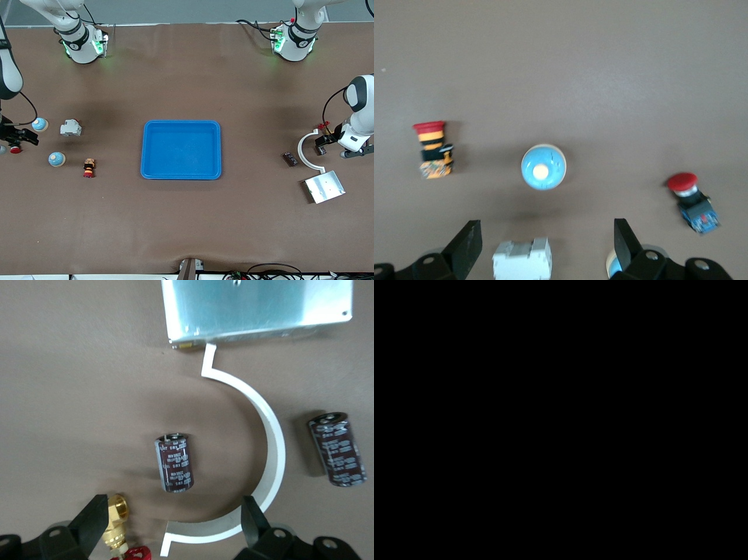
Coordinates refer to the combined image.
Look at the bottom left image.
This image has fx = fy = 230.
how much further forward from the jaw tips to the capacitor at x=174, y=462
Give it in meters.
0.03 meters
